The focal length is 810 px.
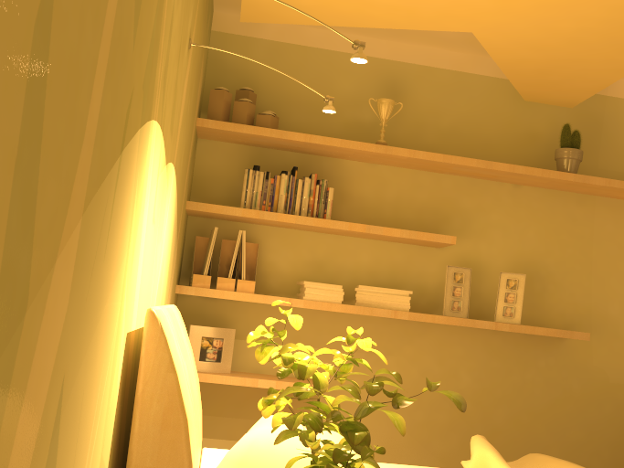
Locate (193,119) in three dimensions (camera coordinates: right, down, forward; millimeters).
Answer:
(-519, -501, 3611)

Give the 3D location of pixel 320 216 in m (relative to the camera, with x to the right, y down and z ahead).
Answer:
(0.04, -0.09, 4.01)

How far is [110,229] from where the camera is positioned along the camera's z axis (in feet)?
4.83

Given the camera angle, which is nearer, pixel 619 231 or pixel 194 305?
pixel 194 305

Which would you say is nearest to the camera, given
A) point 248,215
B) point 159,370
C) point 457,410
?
point 159,370

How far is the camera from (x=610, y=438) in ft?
14.2

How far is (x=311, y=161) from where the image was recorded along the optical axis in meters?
4.26

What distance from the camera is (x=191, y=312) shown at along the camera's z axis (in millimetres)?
4131

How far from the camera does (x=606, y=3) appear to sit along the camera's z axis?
2932mm

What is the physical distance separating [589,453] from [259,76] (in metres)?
2.69

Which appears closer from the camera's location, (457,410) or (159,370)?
(159,370)

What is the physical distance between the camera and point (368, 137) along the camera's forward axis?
4308mm

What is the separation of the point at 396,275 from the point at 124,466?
2235 millimetres

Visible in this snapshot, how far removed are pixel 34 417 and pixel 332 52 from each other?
3.54 m

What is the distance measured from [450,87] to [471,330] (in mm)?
1313

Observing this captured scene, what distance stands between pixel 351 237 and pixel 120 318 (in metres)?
2.56

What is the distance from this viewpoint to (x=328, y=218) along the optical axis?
3.99 meters

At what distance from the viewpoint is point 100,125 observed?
125cm

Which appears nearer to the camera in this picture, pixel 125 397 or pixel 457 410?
pixel 125 397

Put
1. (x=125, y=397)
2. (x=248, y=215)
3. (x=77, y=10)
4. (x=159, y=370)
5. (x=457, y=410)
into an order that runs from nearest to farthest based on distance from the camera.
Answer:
(x=77, y=10), (x=159, y=370), (x=125, y=397), (x=248, y=215), (x=457, y=410)

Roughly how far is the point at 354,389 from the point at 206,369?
2499 mm

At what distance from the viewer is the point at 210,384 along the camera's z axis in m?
4.11

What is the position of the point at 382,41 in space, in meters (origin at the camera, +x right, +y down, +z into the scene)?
(0.38, -1.02, 4.36)
